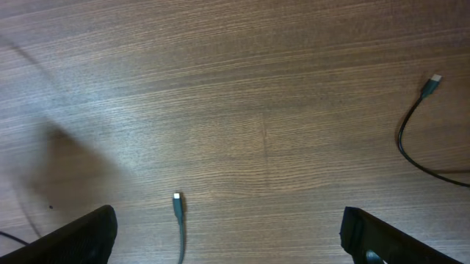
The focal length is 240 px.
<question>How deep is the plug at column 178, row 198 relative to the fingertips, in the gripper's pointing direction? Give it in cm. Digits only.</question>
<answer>17.2</answer>
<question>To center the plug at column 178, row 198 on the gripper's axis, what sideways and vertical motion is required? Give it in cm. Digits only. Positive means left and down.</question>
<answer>(+7.2, +13.5)</answer>
